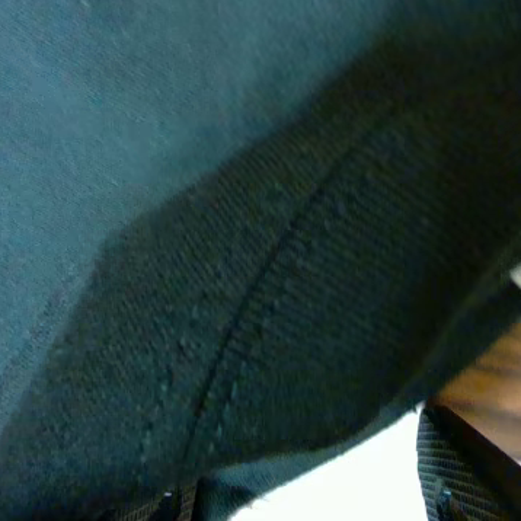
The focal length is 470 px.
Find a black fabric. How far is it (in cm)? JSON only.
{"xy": [287, 303], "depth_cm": 8.4}
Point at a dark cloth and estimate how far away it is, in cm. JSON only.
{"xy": [203, 200], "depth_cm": 9.3}
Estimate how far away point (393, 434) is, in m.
0.101
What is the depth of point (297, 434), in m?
0.089
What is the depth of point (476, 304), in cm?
8.4
